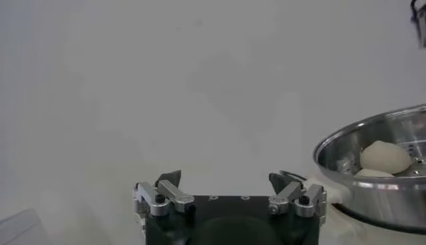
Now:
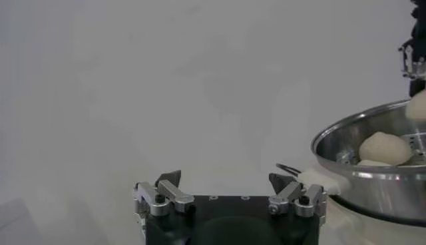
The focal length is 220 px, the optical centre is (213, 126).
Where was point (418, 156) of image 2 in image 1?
[417, 163]
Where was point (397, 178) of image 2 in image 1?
[396, 188]
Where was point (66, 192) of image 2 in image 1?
[71, 201]
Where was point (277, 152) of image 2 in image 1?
[279, 159]
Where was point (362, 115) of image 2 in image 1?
[361, 124]
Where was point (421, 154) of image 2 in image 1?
[420, 161]
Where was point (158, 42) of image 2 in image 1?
[161, 53]
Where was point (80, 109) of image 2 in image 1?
[85, 119]
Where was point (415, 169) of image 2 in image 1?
[413, 179]
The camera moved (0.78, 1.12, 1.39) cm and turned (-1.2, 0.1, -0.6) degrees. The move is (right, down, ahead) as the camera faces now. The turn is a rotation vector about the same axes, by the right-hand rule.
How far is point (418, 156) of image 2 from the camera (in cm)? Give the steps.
Match in image 1: (417, 163)
Lens distortion: small
Corrected for the turn = (417, 163) rotated by (1.2, -0.1, 0.6) degrees = (415, 160)
Parallax in y = 160 - 156 = 4 px, too small to triangulate
Depth by eye: about 38.2 cm
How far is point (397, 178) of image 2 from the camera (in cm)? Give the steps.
Match in image 1: (396, 188)
Lens distortion: small
Corrected for the turn = (396, 188) rotated by (1.2, -0.1, 0.6) degrees = (394, 185)
Parallax in y = 185 - 178 = 7 px, too small to triangulate
Depth by eye: about 24.5 cm
